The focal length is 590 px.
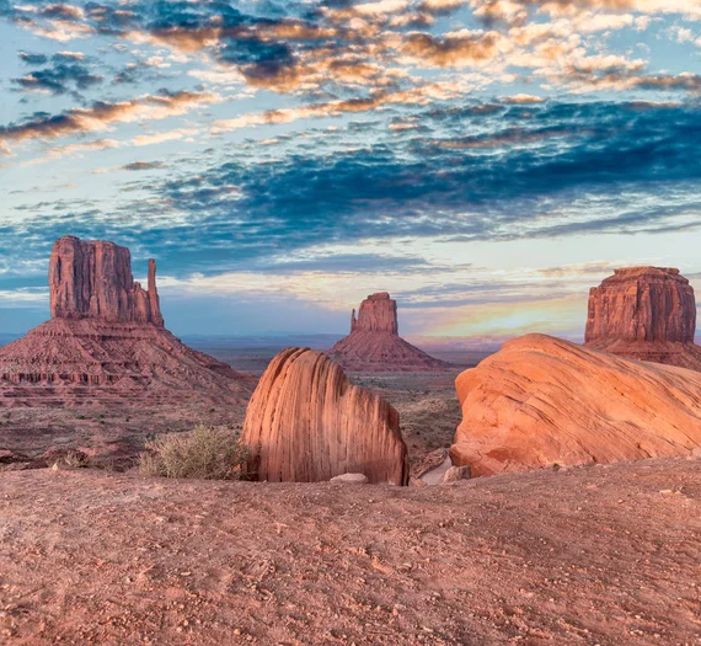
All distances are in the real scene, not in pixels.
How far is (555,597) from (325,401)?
10044 mm

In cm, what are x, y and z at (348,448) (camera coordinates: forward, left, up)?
(1554, 5, -328)

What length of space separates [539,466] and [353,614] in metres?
10.5

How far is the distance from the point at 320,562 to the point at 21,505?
5.56m

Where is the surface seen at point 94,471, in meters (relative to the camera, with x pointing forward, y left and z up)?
(12.24, 5.24, -3.05)

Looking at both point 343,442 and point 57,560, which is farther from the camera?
point 343,442

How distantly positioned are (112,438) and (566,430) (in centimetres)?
3227

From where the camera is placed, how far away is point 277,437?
1526cm

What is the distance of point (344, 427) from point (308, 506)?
6.60 meters

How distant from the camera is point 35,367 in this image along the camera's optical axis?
69.9 metres

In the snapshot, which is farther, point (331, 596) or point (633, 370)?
point (633, 370)

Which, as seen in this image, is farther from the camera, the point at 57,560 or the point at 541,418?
the point at 541,418

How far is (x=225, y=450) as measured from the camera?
14.1m

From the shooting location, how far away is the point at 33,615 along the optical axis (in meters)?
6.00

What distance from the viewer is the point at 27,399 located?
61298mm

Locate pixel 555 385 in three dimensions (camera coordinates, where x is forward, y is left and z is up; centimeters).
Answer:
(1674, -577, -177)

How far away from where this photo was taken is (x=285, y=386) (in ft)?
52.0

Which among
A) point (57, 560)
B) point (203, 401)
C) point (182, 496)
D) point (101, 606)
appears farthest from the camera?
point (203, 401)

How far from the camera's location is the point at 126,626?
18.8 feet

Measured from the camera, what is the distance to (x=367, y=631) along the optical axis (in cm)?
556

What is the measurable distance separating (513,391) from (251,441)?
304 inches

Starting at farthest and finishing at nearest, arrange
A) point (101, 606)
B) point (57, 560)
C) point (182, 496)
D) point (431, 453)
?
point (431, 453) > point (182, 496) > point (57, 560) > point (101, 606)

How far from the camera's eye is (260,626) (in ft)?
18.7
